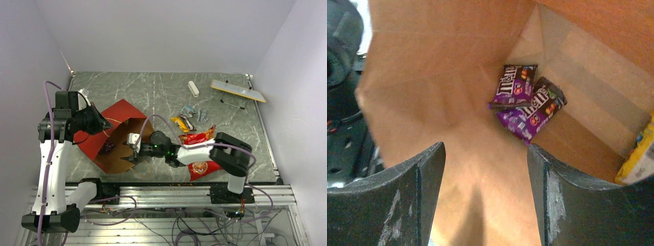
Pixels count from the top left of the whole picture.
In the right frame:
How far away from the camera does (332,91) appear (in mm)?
207

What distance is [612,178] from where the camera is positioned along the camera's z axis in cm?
28.0

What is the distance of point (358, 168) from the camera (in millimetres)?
235

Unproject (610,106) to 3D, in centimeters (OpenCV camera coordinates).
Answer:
(17.5, -2.4, 29.3)

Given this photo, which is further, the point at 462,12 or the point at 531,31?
the point at 531,31

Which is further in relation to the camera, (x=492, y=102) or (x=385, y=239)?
(x=492, y=102)

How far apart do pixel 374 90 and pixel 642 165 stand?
32.2cm

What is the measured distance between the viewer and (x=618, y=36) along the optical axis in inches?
8.96

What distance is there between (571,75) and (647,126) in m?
0.123

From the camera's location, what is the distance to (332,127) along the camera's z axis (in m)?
0.242

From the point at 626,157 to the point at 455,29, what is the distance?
295 millimetres

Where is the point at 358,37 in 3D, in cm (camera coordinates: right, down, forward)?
(-13.2, -8.6, 20.4)

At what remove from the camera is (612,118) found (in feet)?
0.972

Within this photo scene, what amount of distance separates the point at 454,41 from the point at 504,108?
11.1 centimetres

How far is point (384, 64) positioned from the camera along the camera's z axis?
0.539ft

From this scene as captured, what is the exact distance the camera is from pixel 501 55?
328 mm

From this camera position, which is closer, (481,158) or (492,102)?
(481,158)

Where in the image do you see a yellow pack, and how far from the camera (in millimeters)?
(640, 160), 261 millimeters
